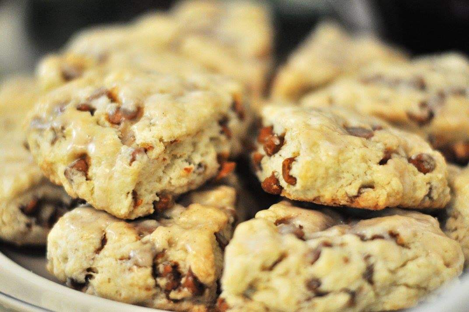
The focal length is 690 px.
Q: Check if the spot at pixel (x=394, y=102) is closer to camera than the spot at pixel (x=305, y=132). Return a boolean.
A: false
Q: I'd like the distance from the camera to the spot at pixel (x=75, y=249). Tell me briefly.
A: Looks like 9.1 in.
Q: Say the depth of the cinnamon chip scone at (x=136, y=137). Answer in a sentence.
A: It's 9.3 in away.
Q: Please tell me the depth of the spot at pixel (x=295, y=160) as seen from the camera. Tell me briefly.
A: 9.1 in or so.
